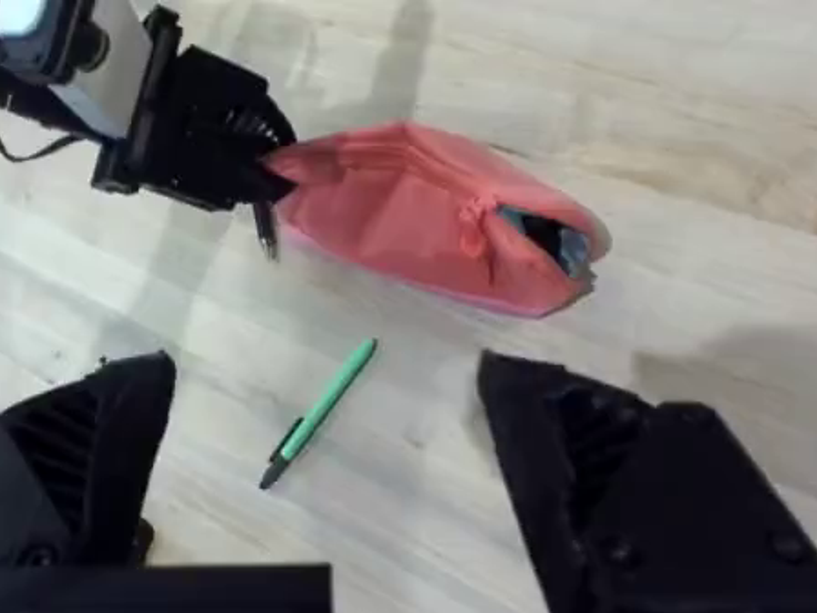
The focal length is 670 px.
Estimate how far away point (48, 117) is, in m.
0.352
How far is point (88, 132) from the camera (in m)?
0.370
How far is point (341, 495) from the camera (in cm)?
49.2
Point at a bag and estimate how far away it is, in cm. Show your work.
Pixel: (409, 199)
Opposite edges: (270, 154), (590, 261)
Span in pixels = sqrt((590 - 270)^2 + (261 - 154)^2) = 337 px
Physical span ≈ 20.8 cm
Distance = focal length * physical span / span in pixels = 670 * 20.8 / 337 = 41.4 cm
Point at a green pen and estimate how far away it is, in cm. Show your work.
Pixel: (296, 440)
Opposite edges: (261, 486), (370, 339)
Span in pixels = sqrt((370 - 261)^2 + (486 - 339)^2) = 183 px
Physical span ≈ 14.3 cm
Distance = focal length * physical span / span in pixels = 670 * 14.3 / 183 = 52.4 cm
